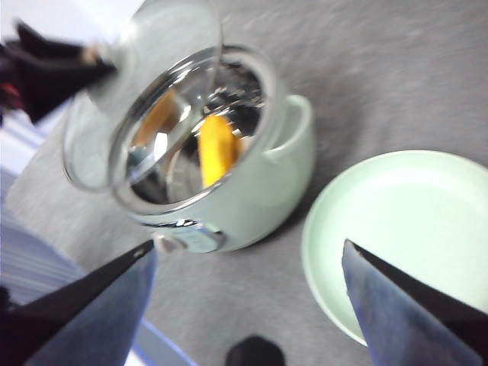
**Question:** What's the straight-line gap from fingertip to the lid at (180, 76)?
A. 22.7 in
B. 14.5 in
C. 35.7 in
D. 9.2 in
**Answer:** B

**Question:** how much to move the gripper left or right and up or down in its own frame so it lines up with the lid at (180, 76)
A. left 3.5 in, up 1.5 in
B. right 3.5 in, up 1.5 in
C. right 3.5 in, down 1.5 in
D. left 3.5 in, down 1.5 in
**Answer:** A

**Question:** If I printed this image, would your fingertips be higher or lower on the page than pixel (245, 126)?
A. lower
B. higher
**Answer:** A

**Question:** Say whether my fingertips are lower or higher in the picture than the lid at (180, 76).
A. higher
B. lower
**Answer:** B

